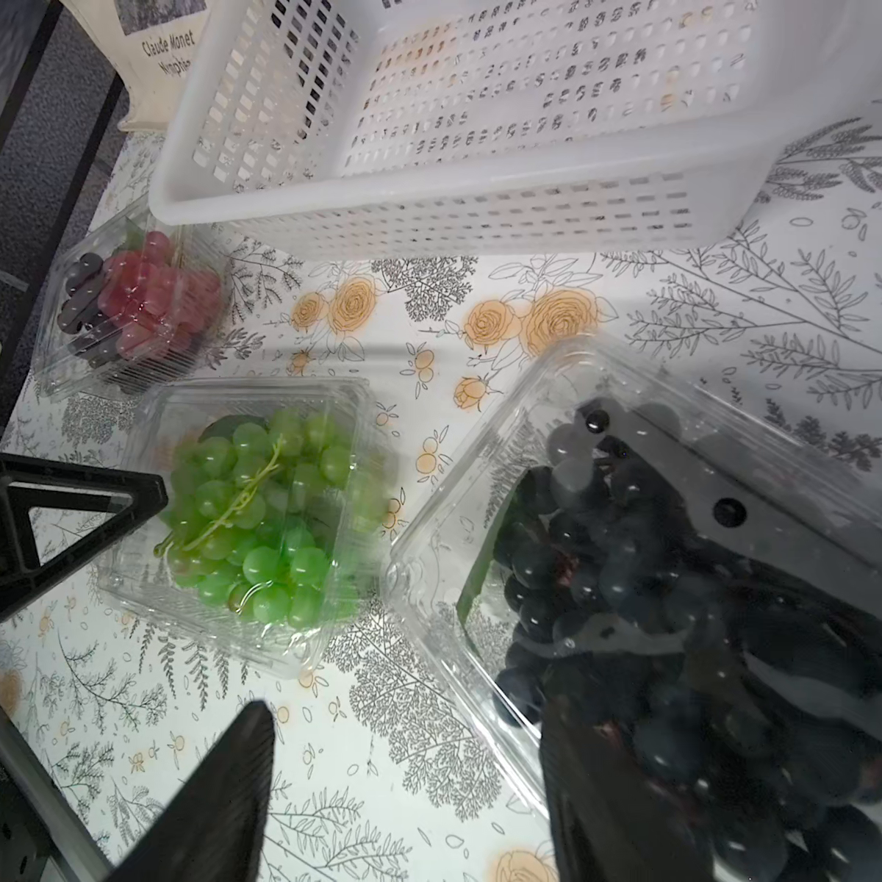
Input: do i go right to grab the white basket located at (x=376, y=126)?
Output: Nope
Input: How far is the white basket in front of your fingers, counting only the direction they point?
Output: 371mm
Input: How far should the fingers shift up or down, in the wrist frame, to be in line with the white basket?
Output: 122mm up
